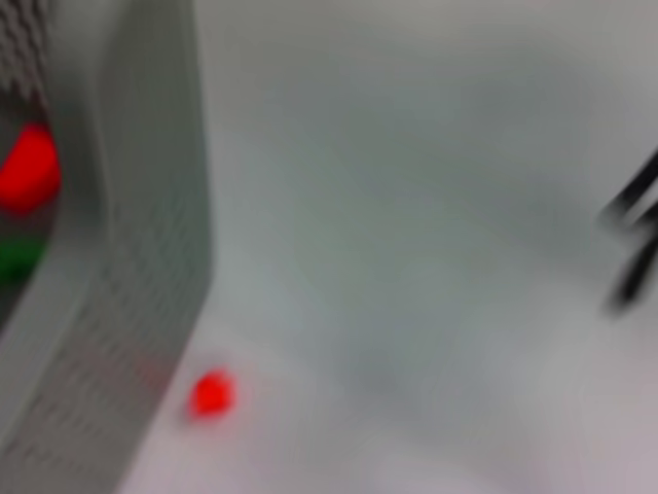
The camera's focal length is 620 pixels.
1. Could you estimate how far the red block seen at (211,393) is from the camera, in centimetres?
Somewhere near 25.3 centimetres.
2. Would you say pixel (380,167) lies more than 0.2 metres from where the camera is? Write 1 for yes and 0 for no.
1
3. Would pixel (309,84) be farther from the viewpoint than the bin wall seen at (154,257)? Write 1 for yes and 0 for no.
1
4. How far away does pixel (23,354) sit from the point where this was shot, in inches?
It's about 4.3 inches away.
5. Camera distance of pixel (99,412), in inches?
Close to 6.8 inches.
